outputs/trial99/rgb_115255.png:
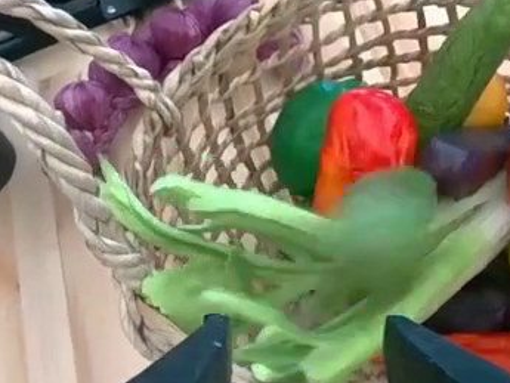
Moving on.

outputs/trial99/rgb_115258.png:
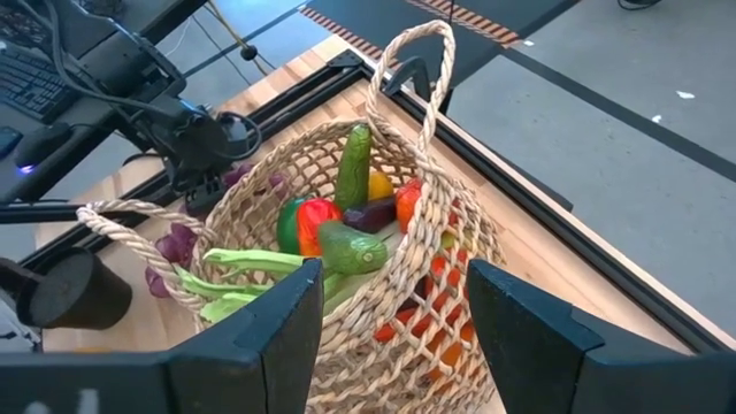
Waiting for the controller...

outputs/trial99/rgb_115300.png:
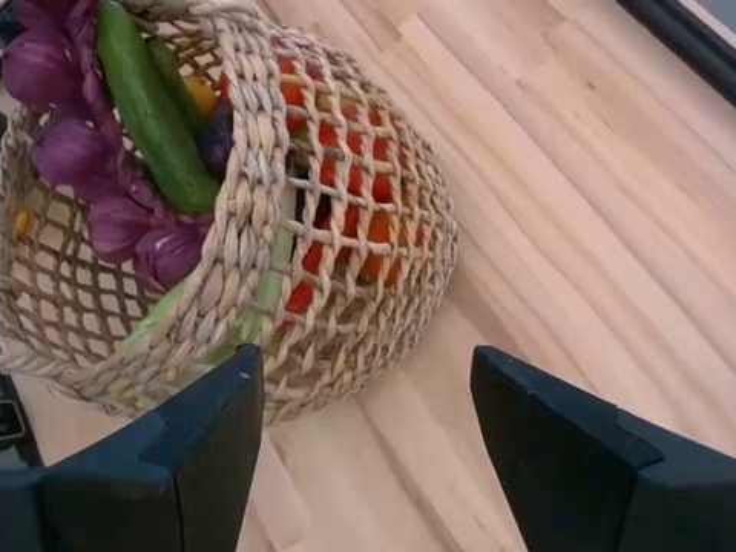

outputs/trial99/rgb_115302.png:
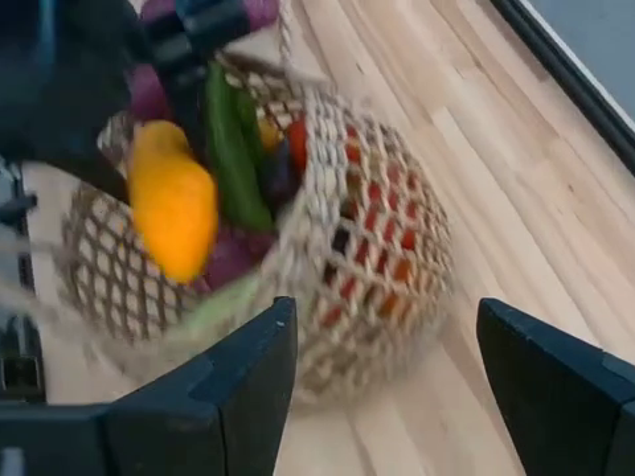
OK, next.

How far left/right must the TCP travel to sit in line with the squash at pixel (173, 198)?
Probably 4.9 inches left.
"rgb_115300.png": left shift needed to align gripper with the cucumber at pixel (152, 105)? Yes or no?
Yes.
